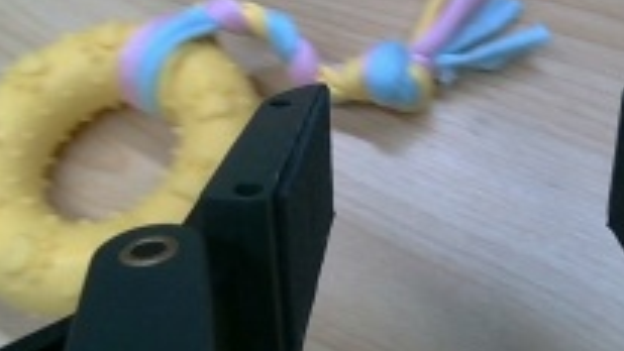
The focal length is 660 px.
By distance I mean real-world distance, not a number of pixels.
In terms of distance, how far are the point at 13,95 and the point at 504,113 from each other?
0.366 feet

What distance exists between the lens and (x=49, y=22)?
0.194 metres

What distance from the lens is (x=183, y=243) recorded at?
2.90 inches

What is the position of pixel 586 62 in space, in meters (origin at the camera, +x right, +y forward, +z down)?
(0.070, 0.157, -0.029)

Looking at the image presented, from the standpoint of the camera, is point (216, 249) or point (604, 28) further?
point (604, 28)

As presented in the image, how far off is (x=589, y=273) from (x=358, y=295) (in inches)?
1.94

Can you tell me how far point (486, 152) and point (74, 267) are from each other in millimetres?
91

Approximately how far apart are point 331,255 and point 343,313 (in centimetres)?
1.3

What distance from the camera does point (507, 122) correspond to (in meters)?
0.154

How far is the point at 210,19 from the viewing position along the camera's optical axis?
155 millimetres

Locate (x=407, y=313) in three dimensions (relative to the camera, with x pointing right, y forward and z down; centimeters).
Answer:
(2.0, 13.9, 2.9)

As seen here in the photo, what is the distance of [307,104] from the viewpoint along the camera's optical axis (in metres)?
0.100

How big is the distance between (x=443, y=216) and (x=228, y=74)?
0.189ft

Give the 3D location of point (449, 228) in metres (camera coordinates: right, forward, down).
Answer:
(0.031, 0.146, 0.012)

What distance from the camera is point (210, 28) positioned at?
6.05 inches

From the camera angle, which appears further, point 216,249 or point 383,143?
point 383,143

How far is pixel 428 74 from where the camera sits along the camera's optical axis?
0.498ft

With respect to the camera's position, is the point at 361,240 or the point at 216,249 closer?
the point at 216,249

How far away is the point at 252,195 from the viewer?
0.257ft

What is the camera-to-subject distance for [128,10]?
19.1 centimetres

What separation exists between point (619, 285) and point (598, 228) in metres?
0.013
